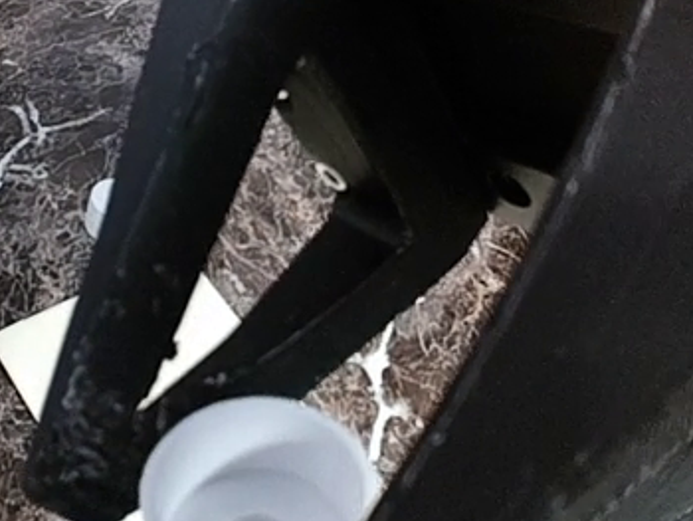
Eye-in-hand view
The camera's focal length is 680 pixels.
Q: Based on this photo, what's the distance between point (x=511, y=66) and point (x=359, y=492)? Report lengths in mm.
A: about 56mm
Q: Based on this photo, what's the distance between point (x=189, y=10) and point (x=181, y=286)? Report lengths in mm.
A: about 31mm
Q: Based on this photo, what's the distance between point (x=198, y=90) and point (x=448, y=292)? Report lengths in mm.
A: about 344mm
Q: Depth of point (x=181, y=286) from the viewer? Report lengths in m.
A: about 0.074m
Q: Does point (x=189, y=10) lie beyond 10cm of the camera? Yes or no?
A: no
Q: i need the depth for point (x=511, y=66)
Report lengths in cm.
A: about 8.6cm
